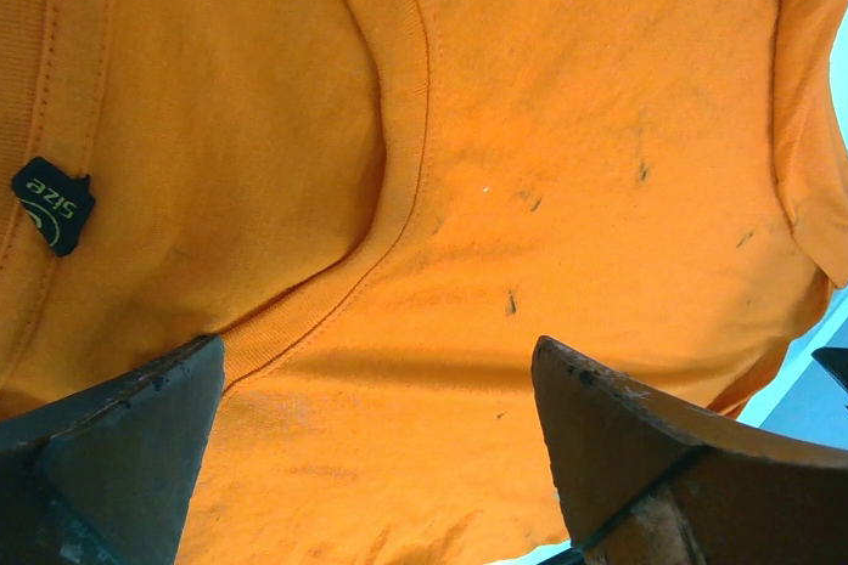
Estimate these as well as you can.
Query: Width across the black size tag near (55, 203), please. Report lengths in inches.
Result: roughly 0.5 inches
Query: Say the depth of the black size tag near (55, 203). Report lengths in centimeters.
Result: Looks like 10.9 centimeters.
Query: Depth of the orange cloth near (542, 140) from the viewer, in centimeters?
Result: Around 17.9 centimeters.
